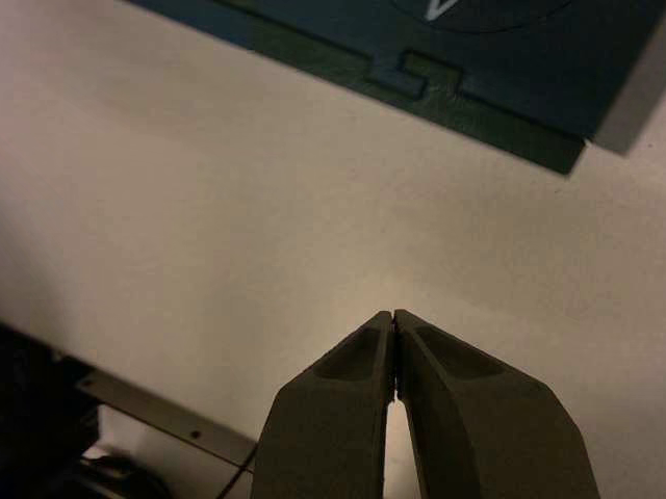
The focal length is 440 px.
**Point <70, 257> closer than 52 centimeters to the lens?
A: No B: Yes**
B: Yes

**Point <645, 413> closer than 33 centimeters to the lens?
A: Yes B: No**
A: Yes

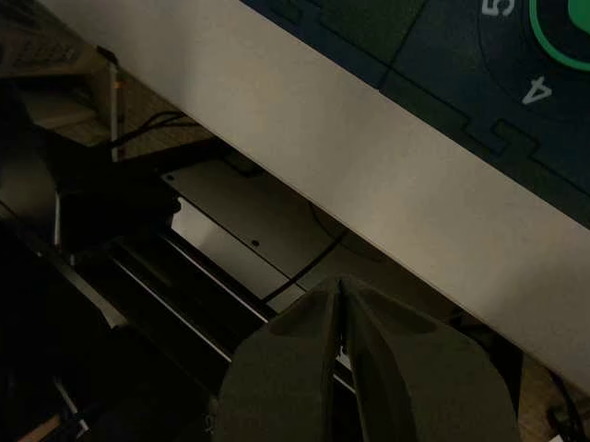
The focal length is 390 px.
**Point <368, 33> closer than 10 centimeters to the lens?
A: Yes B: No**
B: No

**Point <277, 161> closer than 40 centimeters to the lens?
A: Yes B: No**
A: Yes

